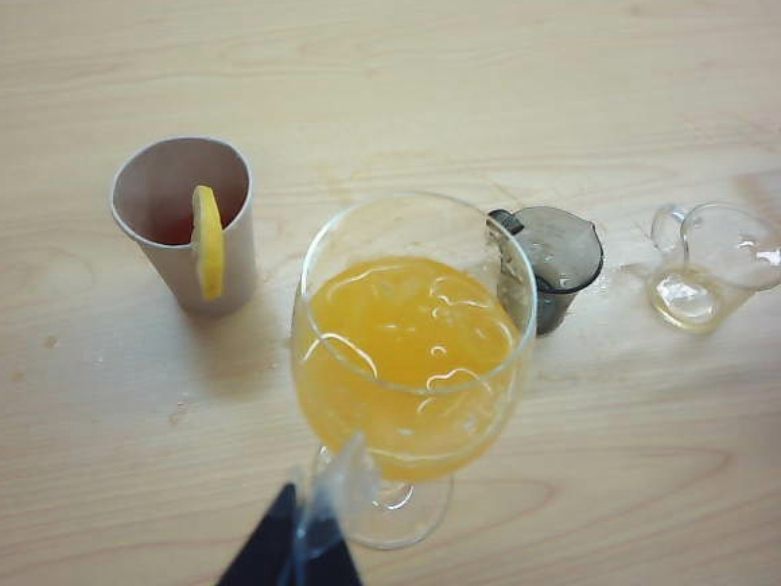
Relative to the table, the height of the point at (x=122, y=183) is 88mm.
